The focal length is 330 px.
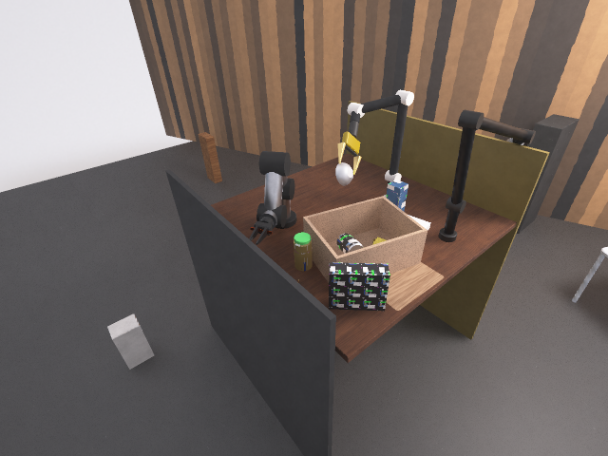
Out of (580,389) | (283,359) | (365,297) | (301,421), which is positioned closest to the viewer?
(365,297)

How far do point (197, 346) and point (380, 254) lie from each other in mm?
1488

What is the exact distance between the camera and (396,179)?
168.8 cm

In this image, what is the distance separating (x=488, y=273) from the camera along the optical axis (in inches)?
72.47

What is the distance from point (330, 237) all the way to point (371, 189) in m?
0.565

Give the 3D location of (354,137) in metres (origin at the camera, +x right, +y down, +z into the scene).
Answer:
(0.228, -0.407, 1.494)

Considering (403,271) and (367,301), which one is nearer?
(367,301)

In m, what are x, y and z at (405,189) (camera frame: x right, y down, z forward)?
(0.479, -0.182, 1.578)

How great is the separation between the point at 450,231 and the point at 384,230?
28.8 centimetres

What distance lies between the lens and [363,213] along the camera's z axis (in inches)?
59.52

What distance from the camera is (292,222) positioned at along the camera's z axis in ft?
5.347

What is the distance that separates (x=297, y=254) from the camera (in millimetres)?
1327

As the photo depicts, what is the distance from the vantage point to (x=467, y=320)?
208.7 centimetres

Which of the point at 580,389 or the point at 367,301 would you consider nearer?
the point at 367,301

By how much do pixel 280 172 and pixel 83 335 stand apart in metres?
1.893

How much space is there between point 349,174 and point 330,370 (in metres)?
0.801

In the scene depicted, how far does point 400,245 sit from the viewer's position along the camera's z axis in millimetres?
1278

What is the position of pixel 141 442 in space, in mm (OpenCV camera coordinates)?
(-832, 1094, 1700)

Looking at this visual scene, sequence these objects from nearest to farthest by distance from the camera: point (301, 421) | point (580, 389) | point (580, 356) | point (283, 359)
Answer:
point (283, 359) → point (301, 421) → point (580, 389) → point (580, 356)

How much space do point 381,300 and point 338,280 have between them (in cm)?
17.6

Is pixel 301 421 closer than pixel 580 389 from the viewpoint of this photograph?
Yes

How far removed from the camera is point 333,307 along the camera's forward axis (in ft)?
3.936

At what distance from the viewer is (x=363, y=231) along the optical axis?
5.164 feet
